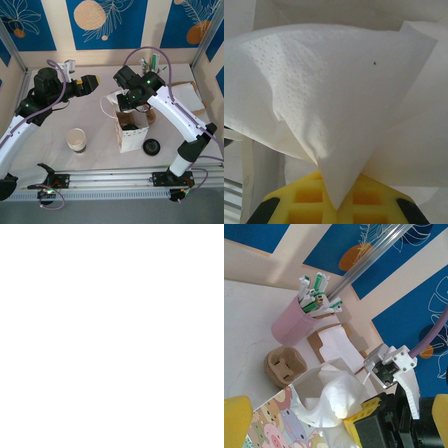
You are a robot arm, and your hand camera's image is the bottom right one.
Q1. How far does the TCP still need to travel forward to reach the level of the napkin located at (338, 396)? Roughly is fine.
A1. 11 cm

